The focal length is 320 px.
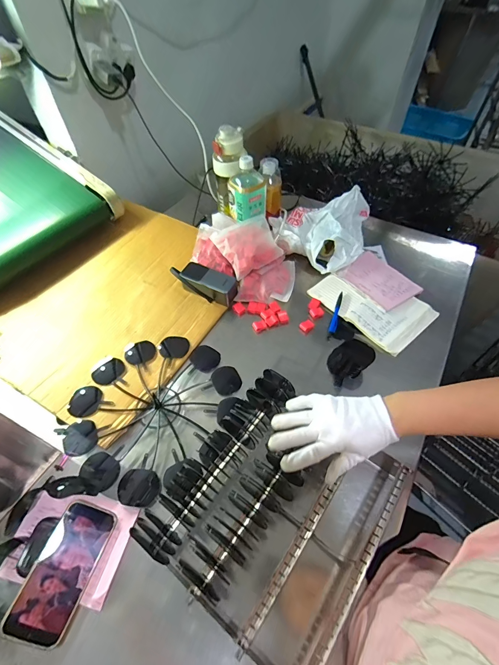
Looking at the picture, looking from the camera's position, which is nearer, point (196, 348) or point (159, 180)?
point (196, 348)

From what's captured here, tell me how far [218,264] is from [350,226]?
1.091ft

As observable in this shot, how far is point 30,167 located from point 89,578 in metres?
0.920

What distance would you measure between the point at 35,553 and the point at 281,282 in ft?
2.158

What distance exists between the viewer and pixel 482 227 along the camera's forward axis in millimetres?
1404

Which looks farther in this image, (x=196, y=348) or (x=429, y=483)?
(x=429, y=483)

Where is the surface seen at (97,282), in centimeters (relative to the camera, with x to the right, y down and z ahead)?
(-36.8, -12.1, 78.3)

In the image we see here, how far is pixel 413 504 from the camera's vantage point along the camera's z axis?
4.081 feet

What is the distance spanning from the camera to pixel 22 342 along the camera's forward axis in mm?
669

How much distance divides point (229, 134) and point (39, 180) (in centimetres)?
49.6

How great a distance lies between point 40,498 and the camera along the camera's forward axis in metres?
0.522

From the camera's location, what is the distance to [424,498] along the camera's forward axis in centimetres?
121.4

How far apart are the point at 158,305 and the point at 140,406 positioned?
25.5 cm

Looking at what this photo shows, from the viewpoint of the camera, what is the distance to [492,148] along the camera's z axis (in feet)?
5.791

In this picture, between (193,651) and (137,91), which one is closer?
(193,651)

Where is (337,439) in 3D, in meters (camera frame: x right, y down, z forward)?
(0.116, 0.142, 0.427)

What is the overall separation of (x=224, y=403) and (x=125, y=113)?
0.912m

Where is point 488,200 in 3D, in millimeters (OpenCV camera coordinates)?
(933, -516, 1256)

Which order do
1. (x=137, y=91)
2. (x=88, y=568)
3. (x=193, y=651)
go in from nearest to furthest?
(x=88, y=568) < (x=193, y=651) < (x=137, y=91)

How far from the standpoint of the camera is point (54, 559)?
0.448m

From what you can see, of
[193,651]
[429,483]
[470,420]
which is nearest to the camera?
[470,420]

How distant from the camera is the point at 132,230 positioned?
0.887 m

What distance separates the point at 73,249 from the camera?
2.728 ft
